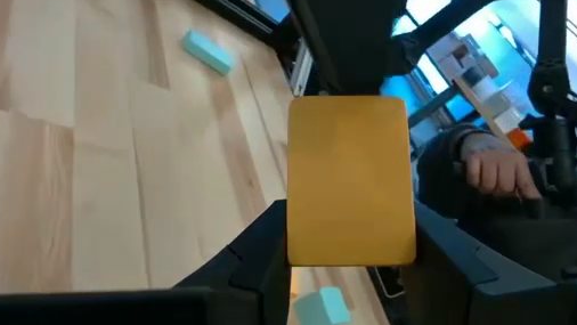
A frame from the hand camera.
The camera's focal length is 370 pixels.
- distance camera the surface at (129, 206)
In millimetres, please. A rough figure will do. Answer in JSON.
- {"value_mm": 262}
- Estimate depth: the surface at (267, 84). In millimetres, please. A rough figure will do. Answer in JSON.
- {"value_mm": 544}
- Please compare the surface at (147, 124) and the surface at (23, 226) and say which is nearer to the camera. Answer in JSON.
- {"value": "surface at (23, 226)"}
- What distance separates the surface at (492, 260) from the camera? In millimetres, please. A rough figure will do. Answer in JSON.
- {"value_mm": 67}
